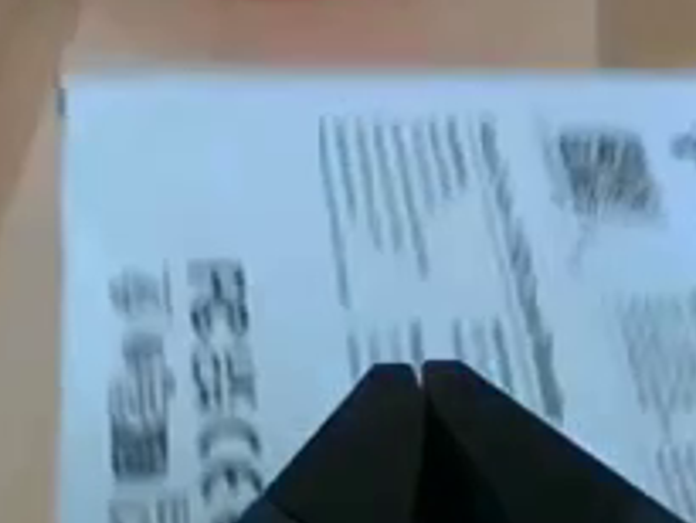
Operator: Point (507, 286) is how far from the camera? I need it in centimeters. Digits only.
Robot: 17.2
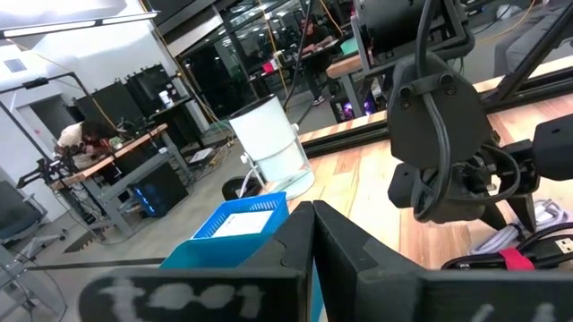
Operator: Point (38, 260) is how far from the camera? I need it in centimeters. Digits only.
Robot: 363.1
